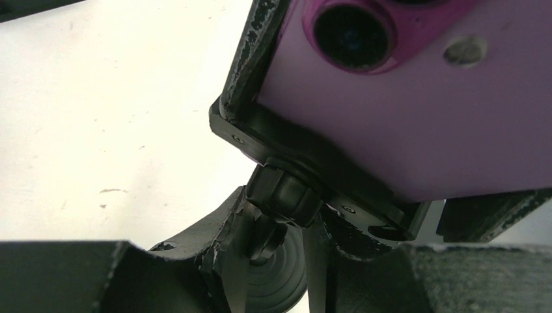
quick q: point <392, 104> under 30 mm from the cam? (yes/no)
No.
As seen in the photo, which lies farther from the camera: the phone stand at pixel <293, 156> or point <62, 150>?
Point <62, 150>.
Camera distance of point <399, 142>?
82 mm.
Point <39, 128> — depth?
288 mm.
Distance of point <46, 61> from the lens?
315 mm.
